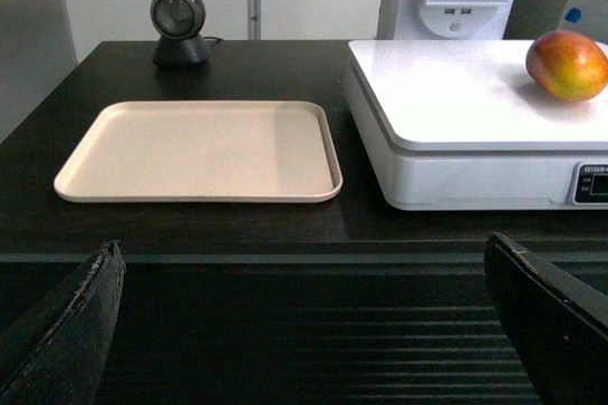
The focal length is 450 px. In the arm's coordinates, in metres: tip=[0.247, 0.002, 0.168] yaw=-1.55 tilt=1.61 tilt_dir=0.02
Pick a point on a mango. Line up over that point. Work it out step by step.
Mango: pixel (566, 65)
Where the gripper would land: below the image
Offset right in the image ≈ 0.279 m
Offset up in the image ≈ 0.329 m
Image right, in the arm's axes = (cos(yaw), sin(yaw)) = (cos(-1.55), sin(-1.55)) = (0.021, -1.000)
Image up, in the arm's axes = (-sin(yaw), cos(yaw)) = (1.000, 0.021)
Move = offset right * image right + offset up * image up = 0.279 * (0.021, -1.000) + 0.329 * (1.000, 0.021) = (0.335, -0.272) m
New position = tip + move = (0.247, 0.002) + (0.335, -0.272) = (0.582, -0.270) m
Length of the move = sqrt(0.335^2 + (-0.272)^2) = 0.432 m
Lined up to begin with (within 0.02 m)? 0.432 >= 0.02, so no
